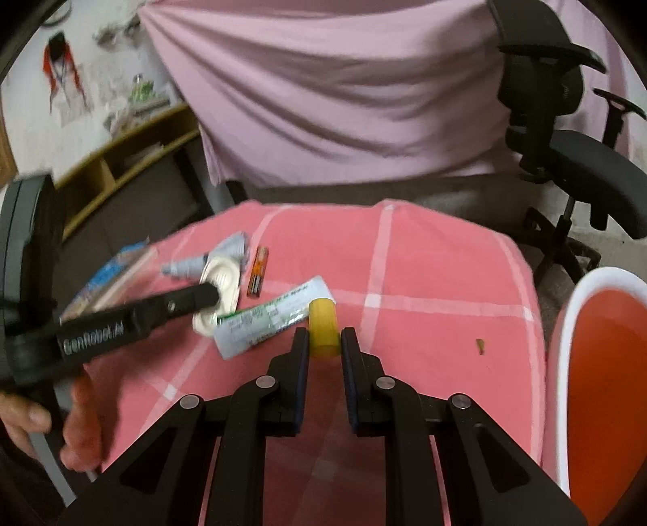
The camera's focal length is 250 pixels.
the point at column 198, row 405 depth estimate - 6.3 cm.
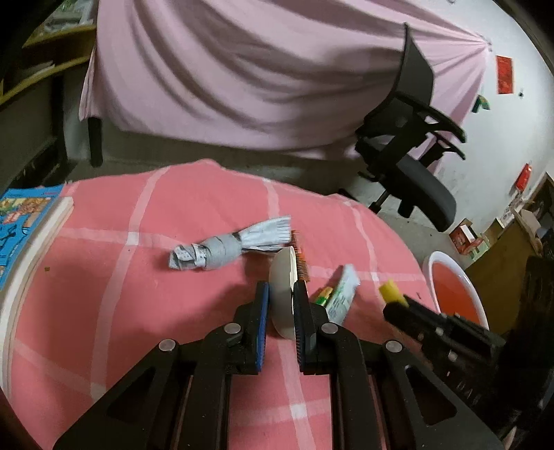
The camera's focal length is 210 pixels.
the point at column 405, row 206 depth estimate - 72.3 cm.
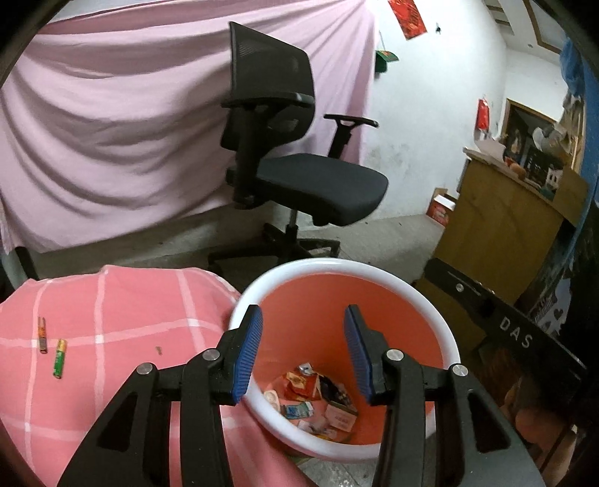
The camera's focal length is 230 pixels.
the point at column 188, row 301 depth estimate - 21.9 cm.
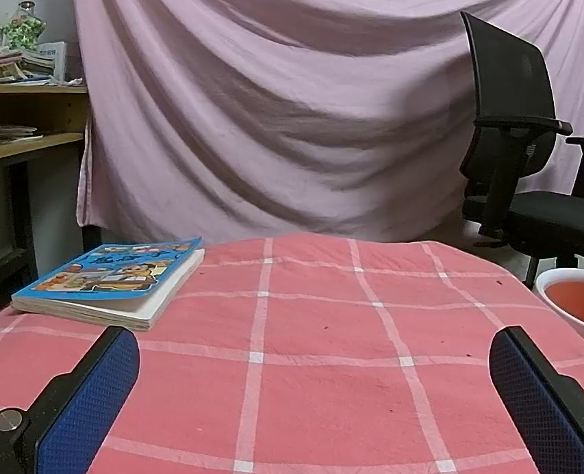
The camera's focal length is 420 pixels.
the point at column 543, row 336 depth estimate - 33.4 cm.
